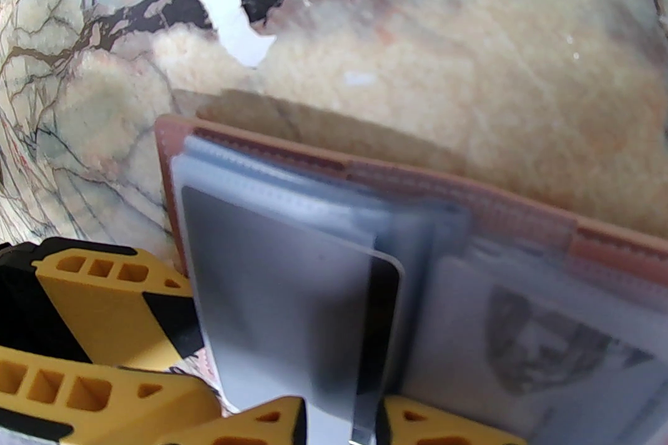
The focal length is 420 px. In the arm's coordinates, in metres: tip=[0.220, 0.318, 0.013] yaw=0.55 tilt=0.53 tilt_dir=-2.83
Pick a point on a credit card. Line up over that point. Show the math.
Credit card: pixel (384, 324)
Where the gripper would land: (353, 379)
Error right in the picture: about 0.009 m
Error up in the picture: about 0.025 m
Picture right, in the arm's axes = (cos(yaw), sin(yaw)) = (cos(0.55), sin(0.55)) = (0.853, 0.523)
Picture up, in the arm's axes = (-sin(yaw), cos(yaw)) = (-0.523, 0.853)
Move = error right * picture right + error up * picture up = 0.009 * (0.853, 0.523) + 0.025 * (-0.523, 0.853) = (-0.005, 0.026) m
Goal = tip + move = (0.220, 0.318) + (-0.005, 0.026) = (0.215, 0.344) m
Length of the move = sqrt((-0.005)^2 + 0.026^2) = 0.026 m
Lined up to begin with (within 0.02 m)? 0.026 >= 0.02, so no
